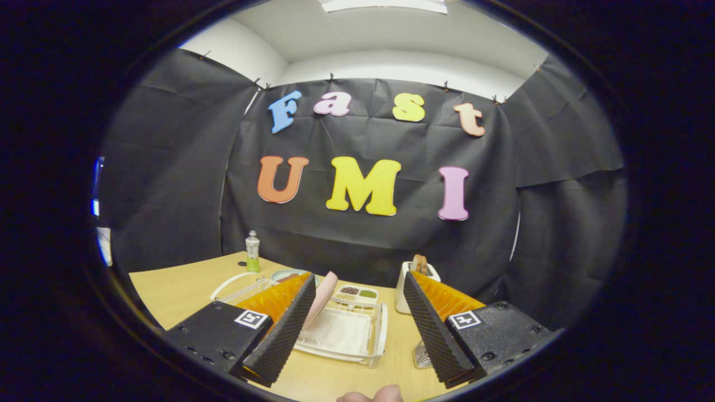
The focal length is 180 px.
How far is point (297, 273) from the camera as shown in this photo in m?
0.719

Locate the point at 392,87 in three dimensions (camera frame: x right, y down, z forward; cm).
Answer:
(19.1, -85.5, 88.9)

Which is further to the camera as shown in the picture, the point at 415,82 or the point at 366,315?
the point at 415,82

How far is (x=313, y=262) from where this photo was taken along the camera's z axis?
0.860 m

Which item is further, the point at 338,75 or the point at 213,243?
the point at 338,75

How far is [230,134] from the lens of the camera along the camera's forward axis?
87.7 centimetres

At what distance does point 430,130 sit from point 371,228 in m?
0.686

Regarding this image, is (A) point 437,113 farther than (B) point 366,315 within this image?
Yes

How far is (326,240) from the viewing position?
86.3 cm

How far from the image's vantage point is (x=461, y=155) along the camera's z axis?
82.9cm

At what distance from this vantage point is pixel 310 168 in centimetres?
89.3

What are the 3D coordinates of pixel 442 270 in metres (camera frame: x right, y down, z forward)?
(0.409, 0.381, 0.800)

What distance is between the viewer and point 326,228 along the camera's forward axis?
86.8 centimetres

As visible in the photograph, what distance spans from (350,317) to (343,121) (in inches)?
40.34

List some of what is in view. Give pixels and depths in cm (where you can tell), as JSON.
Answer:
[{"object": "bottle", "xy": [252, 252], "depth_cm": 59.5}, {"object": "clear plastic dish rack", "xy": [349, 335]}, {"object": "pink plate", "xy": [323, 298]}, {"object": "small divided dish", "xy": [357, 294], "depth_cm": 61.3}, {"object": "bowl", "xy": [284, 274], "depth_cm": 68.6}, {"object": "white wire basket", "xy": [237, 286]}]

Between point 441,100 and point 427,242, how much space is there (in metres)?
0.999

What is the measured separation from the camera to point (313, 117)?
0.903 meters

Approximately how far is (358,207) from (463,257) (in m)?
0.619
